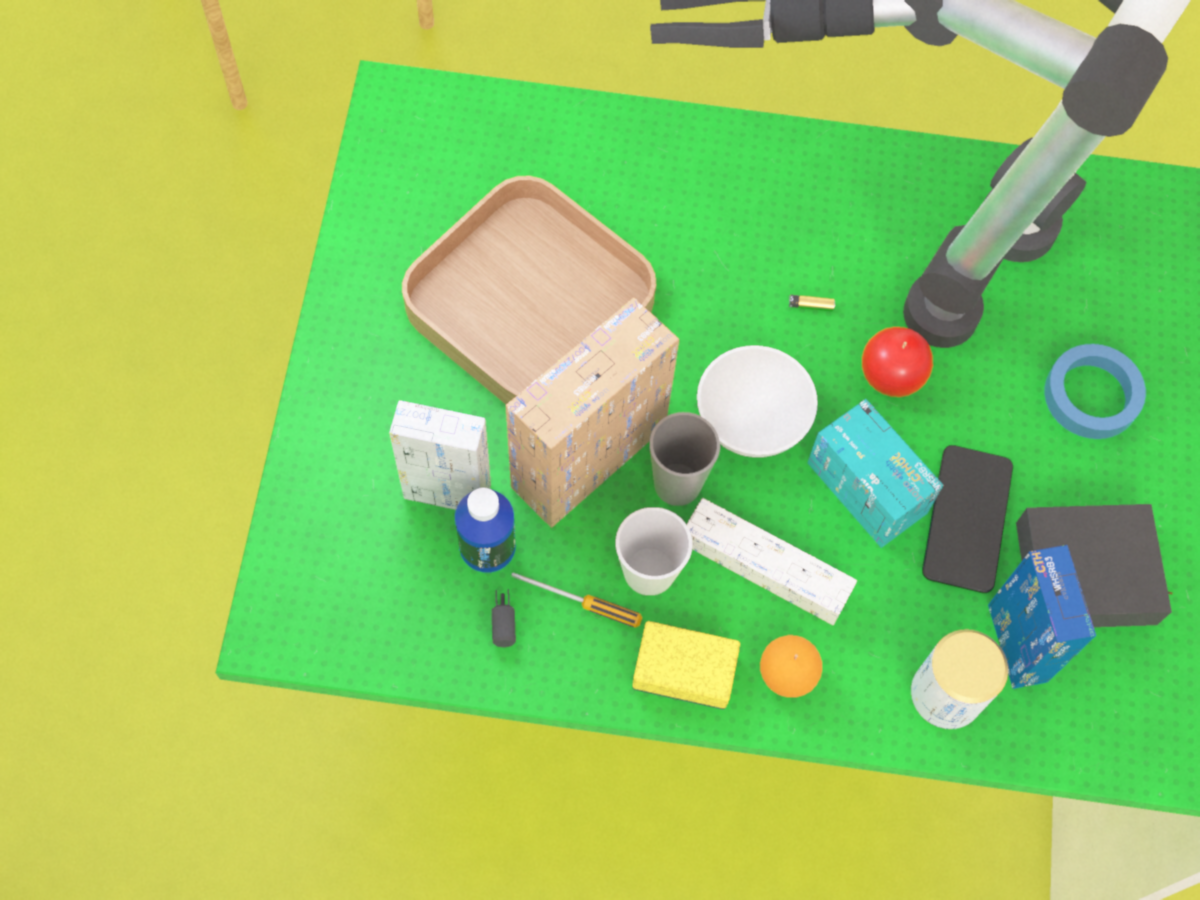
What's the 3D distance the charger near (503,623) to the sponge near (686,665)?
[1] 32 centimeters [2] 19 centimeters [3] 7 centimeters [4] 11 centimeters
[2]
What's the 3D distance the surface at (44,690) to the surface at (477,209)?
[1] 188 centimeters [2] 298 centimeters [3] 75 centimeters [4] 119 centimeters
[4]
What's the 3D distance the cup near (682,454) to the surface at (881,875)?
[1] 172 centimeters [2] 101 centimeters
[2]
What's the 3D distance the surface at (205,834) to the surface at (940,666)?
[1] 133 centimeters [2] 70 centimeters
[1]
What's the 3D distance the surface at (762,392) to the surface at (1082,523)?
[1] 26 centimeters [2] 37 centimeters [3] 53 centimeters
[2]
